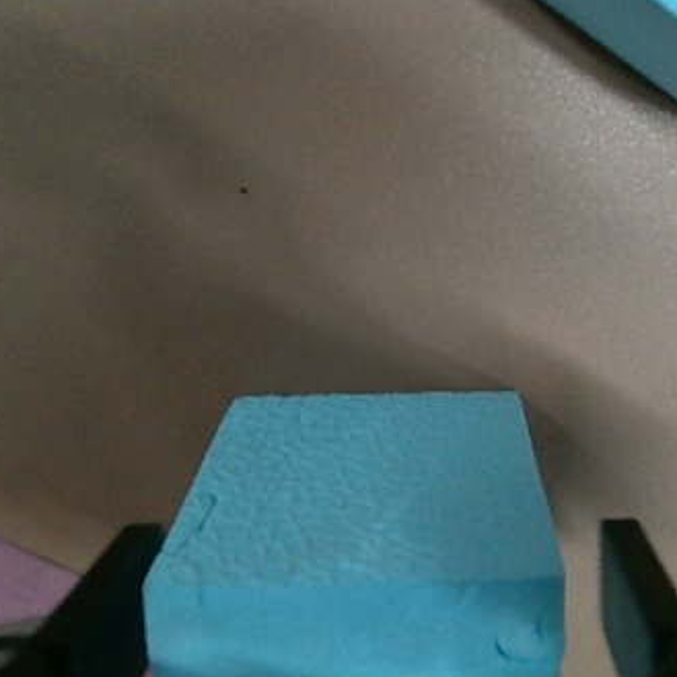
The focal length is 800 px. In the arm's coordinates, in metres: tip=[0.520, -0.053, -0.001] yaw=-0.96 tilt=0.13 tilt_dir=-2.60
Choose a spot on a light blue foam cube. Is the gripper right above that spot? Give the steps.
Light blue foam cube: at (361, 573)
Spot straight below the gripper: (385, 521)
Offset right in the image ≈ 0.001 m
Offset up in the image ≈ 0.028 m (measured in the arm's xy plane; from this camera angle, the point appears below the landing spot)
Image right, in the arm's axes = (cos(yaw), sin(yaw)) = (cos(-0.96), sin(-0.96)) = (0.574, -0.819)
Image up, in the arm's axes = (-sin(yaw), cos(yaw)) = (0.819, 0.574)
Move = offset right * image right + offset up * image up = 0.001 * (0.574, -0.819) + 0.028 * (0.819, 0.574) = (0.024, 0.015) m
New position = tip + move = (0.520, -0.053) + (0.024, 0.015) = (0.544, -0.038) m
Length of the move = sqrt(0.024^2 + 0.015^2) = 0.028 m
Lined up (within 0.02 m)? 0.028 >= 0.02, so no
